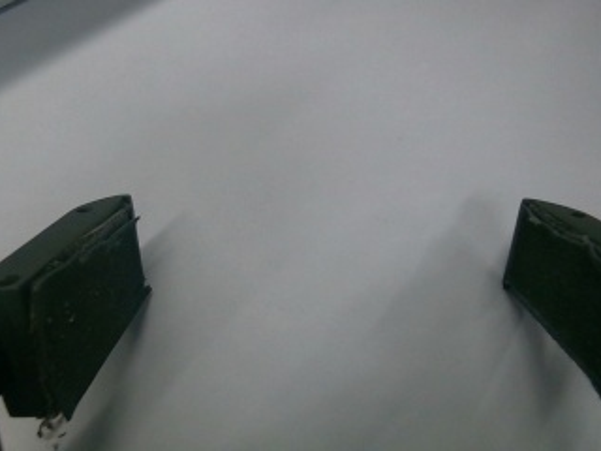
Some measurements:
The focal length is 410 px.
| depth order point 506,326 vs point 387,61 - farther | point 387,61 |
| the pale blue-white table mat at 320,139–point 256,130 distance | 1.8 cm |
| the pale blue-white table mat at 320,139 observed depth | 11.6 cm |
